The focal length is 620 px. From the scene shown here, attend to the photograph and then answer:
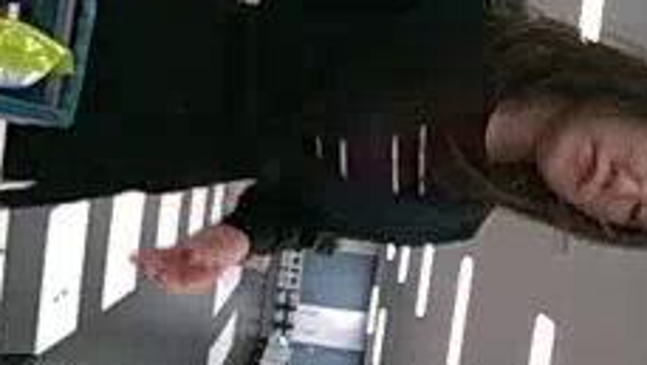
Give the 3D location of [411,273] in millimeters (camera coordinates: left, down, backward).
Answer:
(-1409, 1481, -10226)

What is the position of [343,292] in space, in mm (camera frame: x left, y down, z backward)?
(-492, 2937, -16486)

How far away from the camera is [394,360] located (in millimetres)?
10533

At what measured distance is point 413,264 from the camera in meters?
10.17

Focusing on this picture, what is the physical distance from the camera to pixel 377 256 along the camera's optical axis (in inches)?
636.51

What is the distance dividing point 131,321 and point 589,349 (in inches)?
107.39

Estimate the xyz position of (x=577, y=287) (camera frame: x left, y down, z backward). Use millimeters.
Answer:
(-1534, 636, -3868)

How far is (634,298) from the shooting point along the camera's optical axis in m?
3.18

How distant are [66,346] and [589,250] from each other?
9.786 ft

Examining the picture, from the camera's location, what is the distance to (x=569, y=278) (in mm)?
4010

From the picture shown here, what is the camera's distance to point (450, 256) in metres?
7.58

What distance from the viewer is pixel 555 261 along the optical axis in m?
4.29

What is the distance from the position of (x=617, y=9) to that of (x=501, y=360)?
2.80 metres

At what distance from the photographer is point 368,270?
16.37m

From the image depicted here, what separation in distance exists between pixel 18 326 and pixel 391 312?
10178 millimetres

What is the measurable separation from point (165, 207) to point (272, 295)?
11352 mm

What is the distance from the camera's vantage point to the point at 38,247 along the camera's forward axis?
7.858 ft
